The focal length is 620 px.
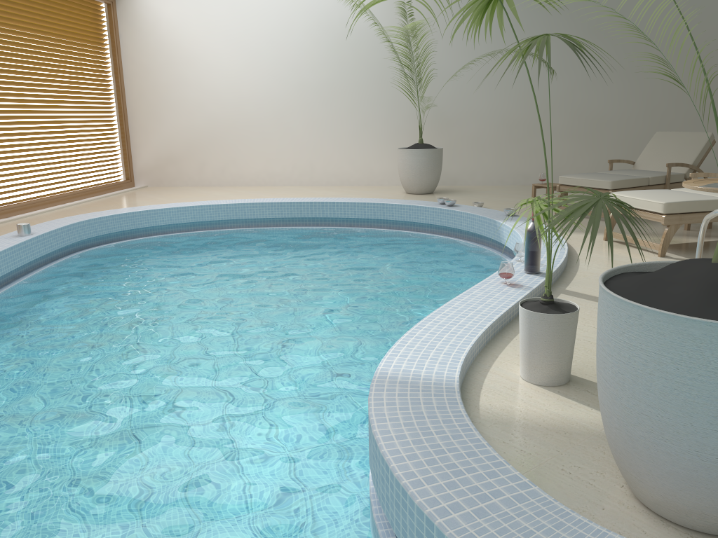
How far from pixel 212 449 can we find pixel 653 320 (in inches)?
73.9

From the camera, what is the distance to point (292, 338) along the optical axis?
397 cm

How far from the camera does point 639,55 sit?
912 cm

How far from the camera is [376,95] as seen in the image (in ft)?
31.9

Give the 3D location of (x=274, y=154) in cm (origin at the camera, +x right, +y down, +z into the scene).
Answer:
(-138, -187, 1014)

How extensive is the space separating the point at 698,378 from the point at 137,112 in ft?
33.6

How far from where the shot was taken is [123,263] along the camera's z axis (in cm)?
614

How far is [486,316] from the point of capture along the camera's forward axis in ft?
10.8

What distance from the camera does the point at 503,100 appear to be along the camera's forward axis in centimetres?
950

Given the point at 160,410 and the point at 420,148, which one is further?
the point at 420,148

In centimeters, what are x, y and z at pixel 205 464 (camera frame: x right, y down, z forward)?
(-63, 80, 255)

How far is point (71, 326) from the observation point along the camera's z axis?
4.27 meters

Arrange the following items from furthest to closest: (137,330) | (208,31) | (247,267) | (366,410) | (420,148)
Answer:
1. (208,31)
2. (420,148)
3. (247,267)
4. (137,330)
5. (366,410)

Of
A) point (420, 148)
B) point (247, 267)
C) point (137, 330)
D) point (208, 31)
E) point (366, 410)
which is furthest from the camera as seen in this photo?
point (208, 31)

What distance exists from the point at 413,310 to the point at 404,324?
31 centimetres

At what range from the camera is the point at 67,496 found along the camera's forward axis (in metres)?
2.35

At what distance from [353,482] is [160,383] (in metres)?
1.41

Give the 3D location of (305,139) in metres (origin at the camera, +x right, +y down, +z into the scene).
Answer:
(-0.86, -2.08, 10.02)

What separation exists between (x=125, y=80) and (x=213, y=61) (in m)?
1.54

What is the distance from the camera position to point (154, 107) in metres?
10.2

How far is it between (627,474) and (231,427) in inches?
68.1

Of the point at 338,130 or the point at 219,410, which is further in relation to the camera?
the point at 338,130

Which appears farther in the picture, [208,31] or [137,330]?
[208,31]
